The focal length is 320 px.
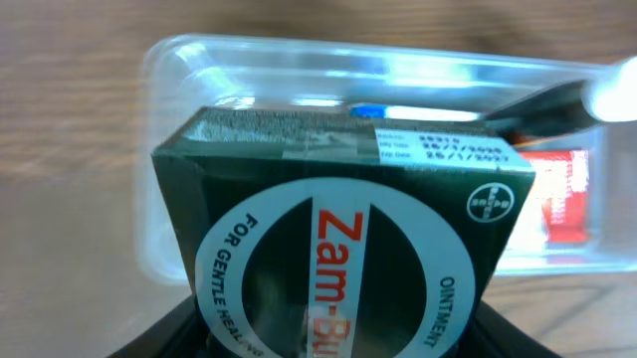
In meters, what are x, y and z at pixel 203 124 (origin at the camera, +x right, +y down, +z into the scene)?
(-0.023, -0.011, 0.063)

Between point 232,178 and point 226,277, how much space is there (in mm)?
22

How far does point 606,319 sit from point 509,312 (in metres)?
0.106

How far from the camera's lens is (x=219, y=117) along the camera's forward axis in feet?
0.217

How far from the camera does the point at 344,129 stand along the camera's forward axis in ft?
0.207

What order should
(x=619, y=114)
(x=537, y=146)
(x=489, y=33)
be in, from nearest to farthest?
(x=619, y=114)
(x=537, y=146)
(x=489, y=33)

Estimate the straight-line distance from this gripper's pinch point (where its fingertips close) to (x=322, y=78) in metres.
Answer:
0.174

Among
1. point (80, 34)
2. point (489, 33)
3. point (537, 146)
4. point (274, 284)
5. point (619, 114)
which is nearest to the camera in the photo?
point (274, 284)

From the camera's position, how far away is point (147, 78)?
0.260 m

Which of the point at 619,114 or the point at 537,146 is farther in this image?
the point at 537,146

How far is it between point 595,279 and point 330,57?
13.29 inches

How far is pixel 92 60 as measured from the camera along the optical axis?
10.04 inches

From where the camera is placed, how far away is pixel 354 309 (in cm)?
6.5

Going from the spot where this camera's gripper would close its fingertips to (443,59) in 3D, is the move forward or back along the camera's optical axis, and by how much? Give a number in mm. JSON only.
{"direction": "forward", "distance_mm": 102}

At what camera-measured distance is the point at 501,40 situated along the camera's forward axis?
0.989ft

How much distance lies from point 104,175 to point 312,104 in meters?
0.177

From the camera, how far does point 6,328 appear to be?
0.247 meters

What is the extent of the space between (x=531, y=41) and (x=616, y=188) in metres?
0.169

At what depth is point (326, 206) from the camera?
5.5cm

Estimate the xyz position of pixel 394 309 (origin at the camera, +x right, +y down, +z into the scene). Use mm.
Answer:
(15, 26, 64)

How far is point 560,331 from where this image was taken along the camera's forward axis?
0.309 m

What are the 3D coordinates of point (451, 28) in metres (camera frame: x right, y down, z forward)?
(0.119, -0.140, 0.295)

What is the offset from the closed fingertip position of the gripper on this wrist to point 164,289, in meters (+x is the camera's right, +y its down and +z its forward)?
(-0.127, 0.056, 0.167)

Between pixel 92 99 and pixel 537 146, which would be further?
pixel 92 99

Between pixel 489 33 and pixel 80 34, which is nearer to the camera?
pixel 80 34

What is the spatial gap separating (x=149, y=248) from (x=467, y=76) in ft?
0.738

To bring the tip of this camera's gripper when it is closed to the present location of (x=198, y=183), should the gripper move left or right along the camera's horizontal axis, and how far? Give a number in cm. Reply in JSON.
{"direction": "left", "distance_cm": 2.0}
